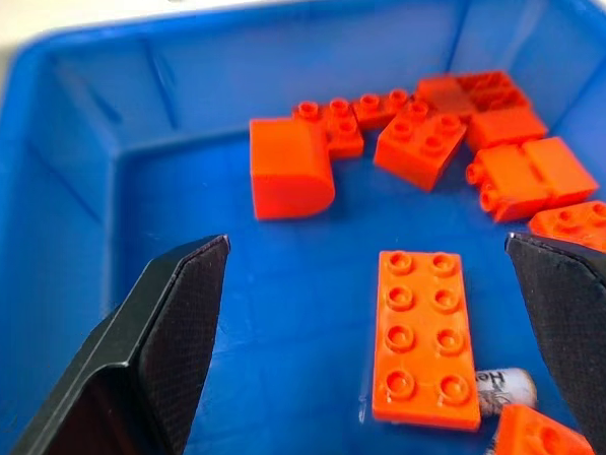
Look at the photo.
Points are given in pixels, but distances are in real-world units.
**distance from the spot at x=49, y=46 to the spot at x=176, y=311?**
141 millimetres

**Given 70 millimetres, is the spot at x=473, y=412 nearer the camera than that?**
no

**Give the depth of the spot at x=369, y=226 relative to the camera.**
I'd estimate 179 millimetres.

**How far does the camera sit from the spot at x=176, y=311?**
About 69 millimetres from the camera.

